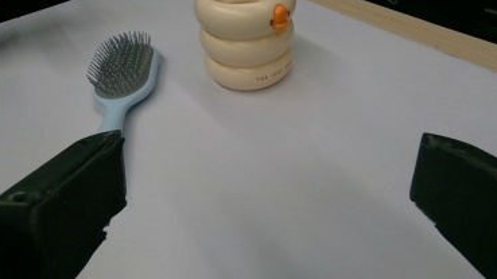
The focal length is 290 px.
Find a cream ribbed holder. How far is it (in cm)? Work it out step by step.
Pixel: (241, 59)
Opposite edges: (200, 31), (292, 31)
Size in the image = 292 - 200 = 92 px
True size: about 9.5 cm
Depth = focal length * true size / size in the image = 290 * 9.5 / 92 = 29.9 cm
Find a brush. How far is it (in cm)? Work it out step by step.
Pixel: (124, 65)
Opposite edges: (95, 87), (157, 74)
Size in the image = sqrt((157 - 95)^2 + (87 - 74)^2) = 63 px
True size: about 6.9 cm
Depth = focal length * true size / size in the image = 290 * 6.9 / 63 = 31.8 cm
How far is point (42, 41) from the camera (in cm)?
45.7
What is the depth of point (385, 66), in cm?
33.6
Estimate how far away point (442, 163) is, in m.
0.07
